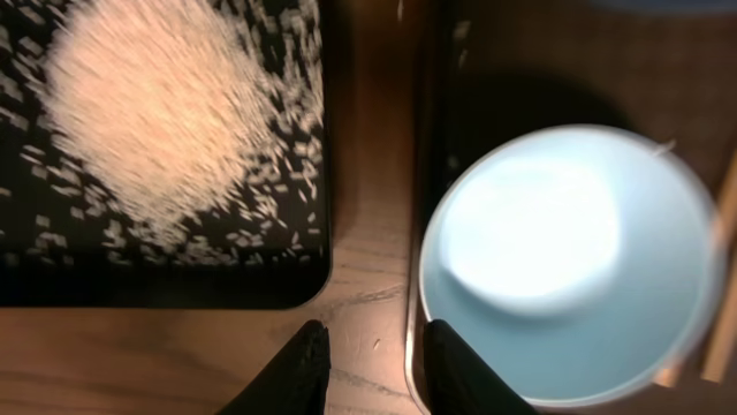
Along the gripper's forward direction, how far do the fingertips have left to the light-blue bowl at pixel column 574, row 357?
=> around 5.4 cm
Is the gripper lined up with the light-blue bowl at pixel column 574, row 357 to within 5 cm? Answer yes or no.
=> no
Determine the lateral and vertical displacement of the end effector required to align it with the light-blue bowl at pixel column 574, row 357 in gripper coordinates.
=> right: 9.5 cm and down: 6.7 cm
